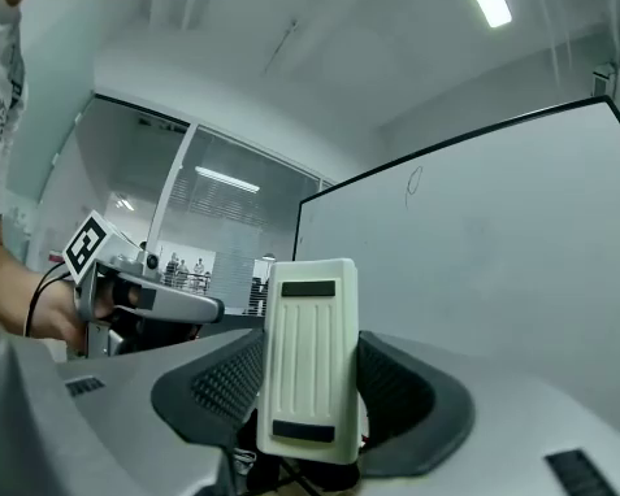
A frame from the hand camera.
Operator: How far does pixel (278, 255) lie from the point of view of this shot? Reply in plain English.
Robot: The depth of pixel (278, 255) is 1.66 meters.
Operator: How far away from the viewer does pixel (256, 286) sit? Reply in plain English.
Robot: The camera's distance to pixel (256, 286) comes out to 1.52 meters.
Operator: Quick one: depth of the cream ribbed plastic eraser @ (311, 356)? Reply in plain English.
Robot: Seen from the camera, the cream ribbed plastic eraser @ (311, 356) lies at a depth of 0.11 meters.
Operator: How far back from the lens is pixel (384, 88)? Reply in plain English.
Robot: The camera's distance to pixel (384, 88) comes out to 1.92 meters.
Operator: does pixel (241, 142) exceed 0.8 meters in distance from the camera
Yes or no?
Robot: Yes
